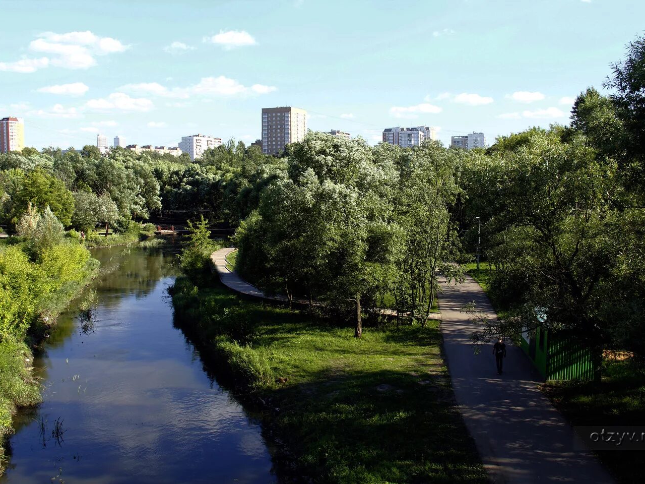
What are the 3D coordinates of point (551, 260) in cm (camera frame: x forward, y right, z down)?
(1561, 664, 55)

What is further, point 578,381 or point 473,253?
point 473,253

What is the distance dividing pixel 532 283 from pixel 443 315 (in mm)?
10742

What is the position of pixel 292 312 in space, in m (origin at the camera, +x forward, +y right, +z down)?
(27.86, -1.59, 3.67)

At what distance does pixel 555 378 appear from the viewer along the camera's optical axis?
1725 cm

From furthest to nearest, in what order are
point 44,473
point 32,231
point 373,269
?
point 32,231, point 373,269, point 44,473

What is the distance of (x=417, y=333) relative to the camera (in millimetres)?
23483

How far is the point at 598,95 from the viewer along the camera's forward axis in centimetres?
4107

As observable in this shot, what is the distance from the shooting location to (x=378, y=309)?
25.6 meters

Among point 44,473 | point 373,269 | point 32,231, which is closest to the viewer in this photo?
point 44,473

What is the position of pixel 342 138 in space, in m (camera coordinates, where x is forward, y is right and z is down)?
(33.00, 1.26, -6.40)

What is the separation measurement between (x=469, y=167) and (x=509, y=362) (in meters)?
13.6

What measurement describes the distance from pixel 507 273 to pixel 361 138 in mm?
20515

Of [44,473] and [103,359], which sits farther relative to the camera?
[103,359]

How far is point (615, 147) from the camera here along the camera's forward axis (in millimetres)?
12298

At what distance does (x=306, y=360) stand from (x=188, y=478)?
7.52m

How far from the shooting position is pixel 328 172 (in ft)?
105

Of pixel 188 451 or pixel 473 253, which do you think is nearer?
pixel 188 451

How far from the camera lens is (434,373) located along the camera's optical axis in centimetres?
1863

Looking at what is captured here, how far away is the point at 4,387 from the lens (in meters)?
18.0

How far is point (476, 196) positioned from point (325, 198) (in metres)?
7.12

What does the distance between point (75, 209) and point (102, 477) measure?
52137mm

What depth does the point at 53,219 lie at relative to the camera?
38.9 meters
